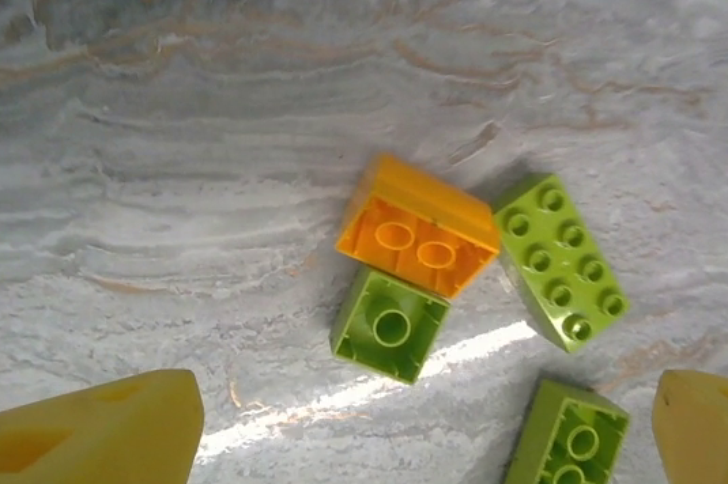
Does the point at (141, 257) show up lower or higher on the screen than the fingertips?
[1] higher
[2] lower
[1]
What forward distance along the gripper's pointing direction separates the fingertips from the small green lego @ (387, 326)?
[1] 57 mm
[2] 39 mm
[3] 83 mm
[3]
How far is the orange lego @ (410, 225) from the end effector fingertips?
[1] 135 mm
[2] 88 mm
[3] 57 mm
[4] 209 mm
[2]
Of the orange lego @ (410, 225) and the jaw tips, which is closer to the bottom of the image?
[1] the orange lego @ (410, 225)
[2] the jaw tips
[2]
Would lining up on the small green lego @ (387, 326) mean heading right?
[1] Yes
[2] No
[2]
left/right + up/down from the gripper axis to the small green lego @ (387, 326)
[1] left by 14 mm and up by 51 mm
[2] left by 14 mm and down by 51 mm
[2]
